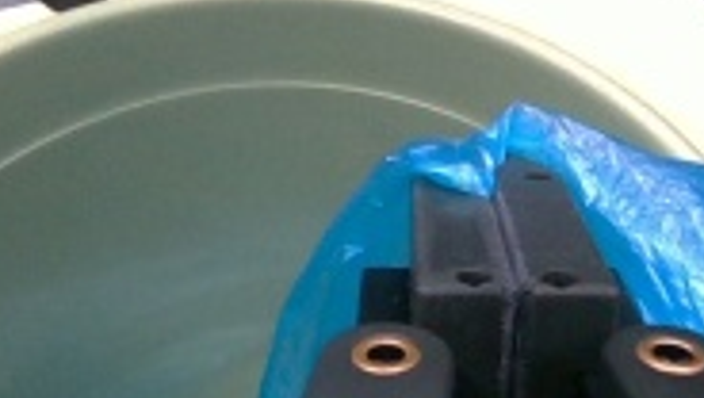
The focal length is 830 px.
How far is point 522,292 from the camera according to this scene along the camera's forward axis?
3.10 inches

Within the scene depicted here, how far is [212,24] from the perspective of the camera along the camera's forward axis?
0.747ft

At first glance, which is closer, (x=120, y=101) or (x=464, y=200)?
(x=464, y=200)

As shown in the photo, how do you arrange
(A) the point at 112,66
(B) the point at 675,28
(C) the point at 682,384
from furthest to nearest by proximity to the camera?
(B) the point at 675,28, (A) the point at 112,66, (C) the point at 682,384

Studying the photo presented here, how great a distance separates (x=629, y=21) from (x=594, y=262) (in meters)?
0.511

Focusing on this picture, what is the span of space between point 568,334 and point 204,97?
0.178 metres

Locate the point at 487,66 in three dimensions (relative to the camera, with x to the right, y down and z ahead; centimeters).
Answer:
(3.6, -3.5, 21.9)

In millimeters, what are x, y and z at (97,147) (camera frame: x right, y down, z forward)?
(-70, -14, 235)

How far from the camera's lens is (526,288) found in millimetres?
78

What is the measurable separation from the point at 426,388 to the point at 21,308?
0.635 ft

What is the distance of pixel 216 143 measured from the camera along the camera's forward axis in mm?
247

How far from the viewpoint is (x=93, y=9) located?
22.0 centimetres

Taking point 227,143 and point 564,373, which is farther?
point 227,143

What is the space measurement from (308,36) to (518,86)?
60 mm

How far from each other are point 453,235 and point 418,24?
141mm

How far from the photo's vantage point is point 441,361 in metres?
0.070

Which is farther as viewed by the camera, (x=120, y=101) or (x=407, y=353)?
(x=120, y=101)

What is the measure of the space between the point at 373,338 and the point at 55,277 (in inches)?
7.37

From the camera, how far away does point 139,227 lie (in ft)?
0.822

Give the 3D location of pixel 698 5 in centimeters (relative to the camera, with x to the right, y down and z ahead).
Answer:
(24.1, -13.5, 56.3)

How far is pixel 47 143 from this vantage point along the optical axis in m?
0.227

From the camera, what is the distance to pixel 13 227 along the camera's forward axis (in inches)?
8.97

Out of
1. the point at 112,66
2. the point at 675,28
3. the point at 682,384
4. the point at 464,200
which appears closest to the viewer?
the point at 682,384
